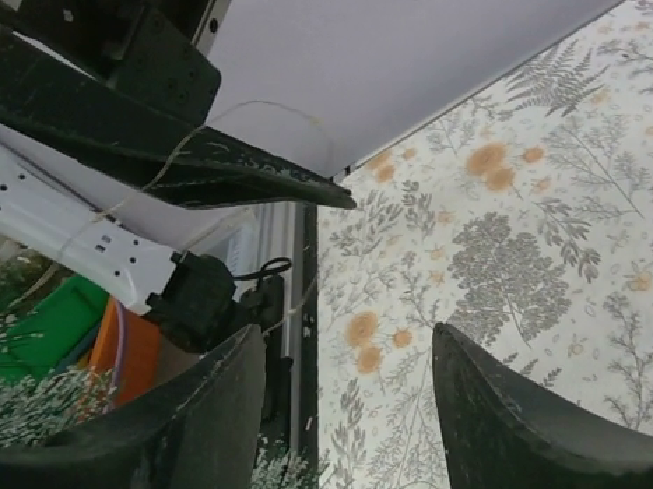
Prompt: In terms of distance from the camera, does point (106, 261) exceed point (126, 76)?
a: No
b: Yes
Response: b

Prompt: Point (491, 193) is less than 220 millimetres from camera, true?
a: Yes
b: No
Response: b

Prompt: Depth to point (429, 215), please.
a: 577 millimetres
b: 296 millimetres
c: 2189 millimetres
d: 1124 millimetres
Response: a

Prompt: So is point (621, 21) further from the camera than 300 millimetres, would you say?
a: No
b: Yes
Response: b

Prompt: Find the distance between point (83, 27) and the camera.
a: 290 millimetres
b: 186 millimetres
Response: b

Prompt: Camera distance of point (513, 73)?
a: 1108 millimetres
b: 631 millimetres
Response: b

